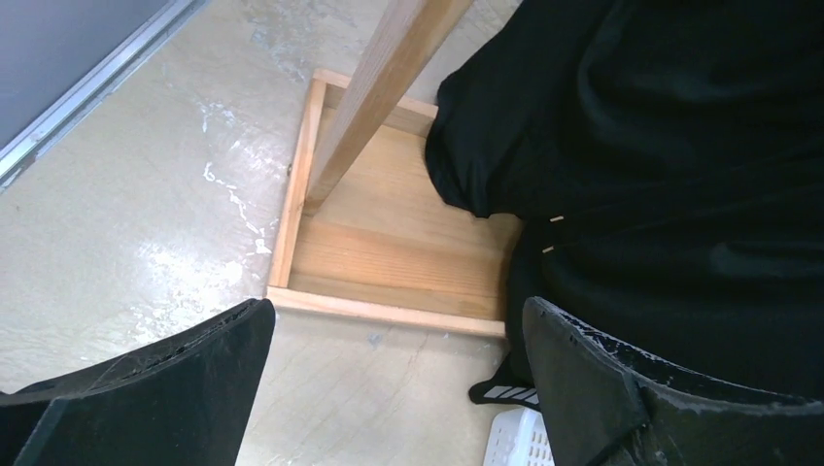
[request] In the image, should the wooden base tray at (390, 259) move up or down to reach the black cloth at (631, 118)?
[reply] Up.
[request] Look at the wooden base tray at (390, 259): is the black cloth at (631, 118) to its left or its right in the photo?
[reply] Right.
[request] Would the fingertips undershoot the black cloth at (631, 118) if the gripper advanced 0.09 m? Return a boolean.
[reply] True
